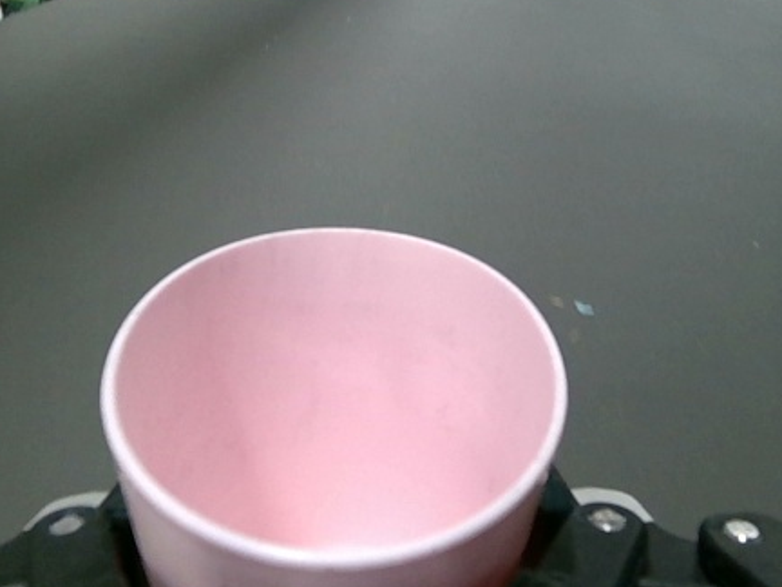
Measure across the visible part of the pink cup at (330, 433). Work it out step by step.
Physical span ≈ 6.5 cm
Opposite edges: (105, 433), (560, 433)
Span in pixels = 560 - 105 = 455 px
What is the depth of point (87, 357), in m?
0.232
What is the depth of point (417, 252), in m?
0.139
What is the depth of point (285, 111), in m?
0.424
